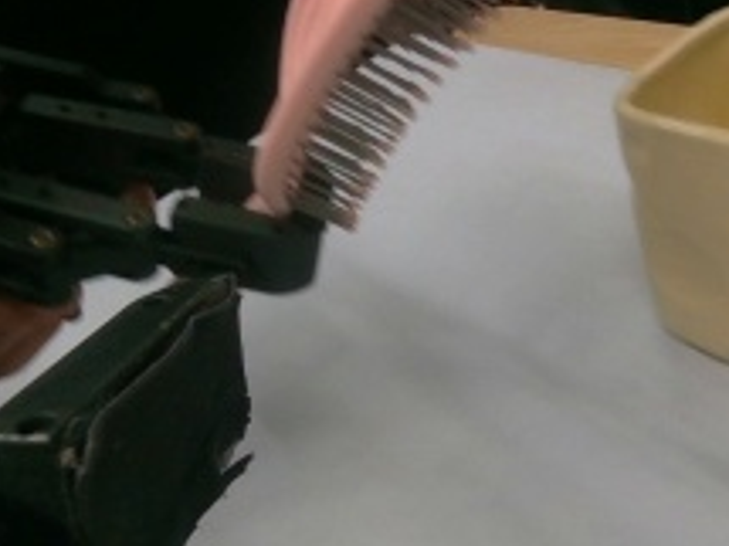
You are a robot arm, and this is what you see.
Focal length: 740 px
[request] Estimate, in the real 3D scene, the distance from pixel <262, 245> to pixel <693, 93>. Give it in millimeters. No need to be exact. Answer in JSON.
[reply] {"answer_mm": 171}
[request] How much more distant than pixel <676, 144> is pixel <483, 520>? Give it in millimeters. No need to be exact. Answer in JSON.
[reply] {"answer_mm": 53}
[request] Camera-to-pixel <693, 93> range? Give it in millimeters. No need to be exact. Answer in JSON.
[reply] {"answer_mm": 261}
[request] dist pixel <676, 144> to pixel <557, 466>? Give it in millimeters. No need to be exact. Answer in JSON.
[reply] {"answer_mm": 128}
[request] Camera distance of pixel <690, 205>? Give it in millimeters. No need to be exact. Answer in JSON.
[reply] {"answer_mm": 226}
[request] what depth is pixel <262, 245> at
Give it in millimeters. No need to be exact. Answer in JSON.
[reply] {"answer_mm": 202}
[request] Could you estimate how far pixel <557, 466> is from the camera? Give it in millimeters. No need to be exact. Answer in JSON.
[reply] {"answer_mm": 271}
